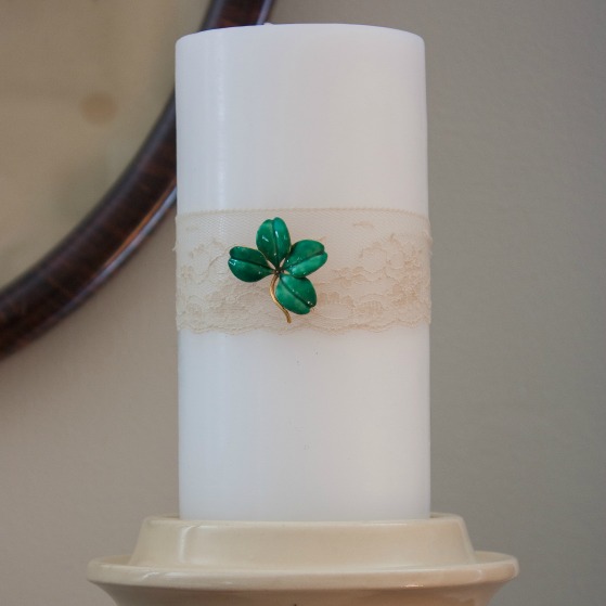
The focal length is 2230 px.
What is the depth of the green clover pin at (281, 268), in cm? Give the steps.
Opposite edges: (231, 248), (308, 314)
Physical span ~ 3.0 cm
Apparent span = sqrt((308 - 231)**2 + (314 - 248)**2) = 101 px
Distance from the camera = focal length * physical span / apparent span = 2230 * 3.0 / 101 = 66.2 cm
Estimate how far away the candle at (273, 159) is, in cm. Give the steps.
Opposite edges: (298, 24), (304, 521)
Physical span ~ 15.1 cm
Apparent span = sqrt((304 - 298)**2 + (521 - 24)**2) = 497 px
Distance from the camera = focal length * physical span / apparent span = 2230 * 15.1 / 497 = 67.8 cm
